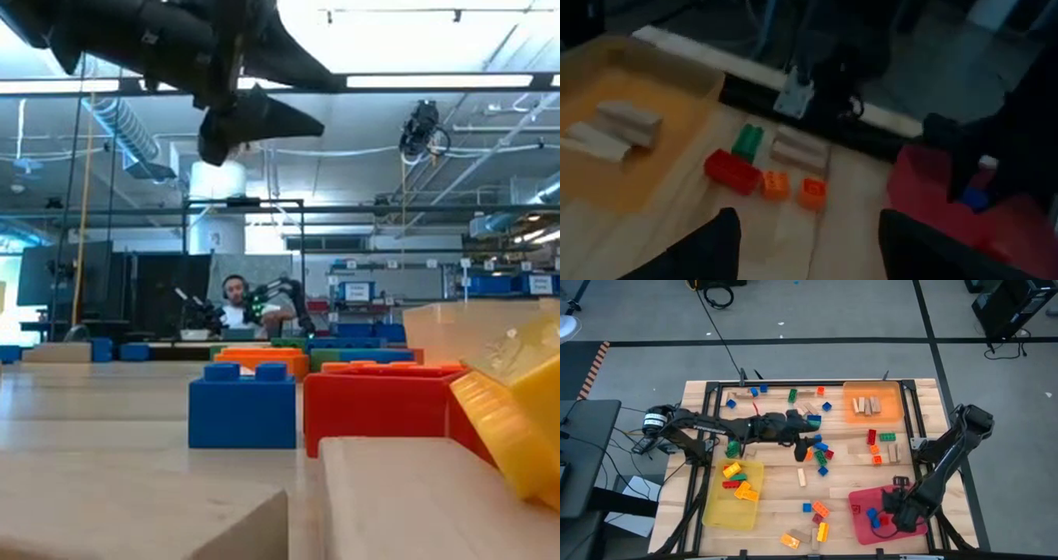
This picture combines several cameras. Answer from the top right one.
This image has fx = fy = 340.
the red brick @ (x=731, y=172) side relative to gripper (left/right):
left
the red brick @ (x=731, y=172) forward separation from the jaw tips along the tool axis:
0.282m
